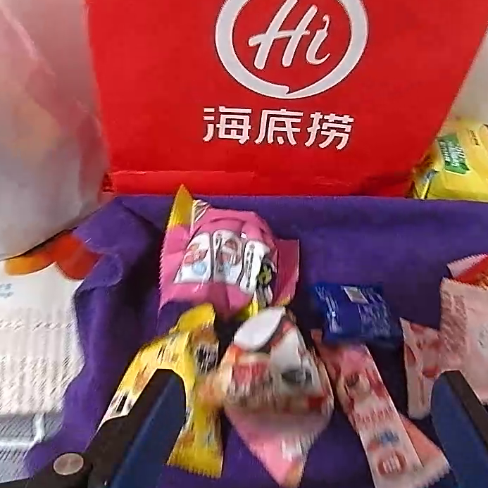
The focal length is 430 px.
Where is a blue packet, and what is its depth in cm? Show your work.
Position in the image: (356, 311)
Edges: (320, 313), (391, 312)
Apparent span = sqrt((391 - 320)**2 + (313 - 312)**2) = 71 px
True span ~ 4.6 cm
Distance from the camera = focal length * true span / apparent span = 430 * 4.6 / 71 = 27.9 cm
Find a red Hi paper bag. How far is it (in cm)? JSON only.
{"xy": [293, 0], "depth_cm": 19.5}
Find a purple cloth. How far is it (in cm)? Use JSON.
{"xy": [395, 244], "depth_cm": 33.0}
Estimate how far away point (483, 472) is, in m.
0.077
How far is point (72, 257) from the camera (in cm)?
28.1
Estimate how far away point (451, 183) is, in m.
0.346
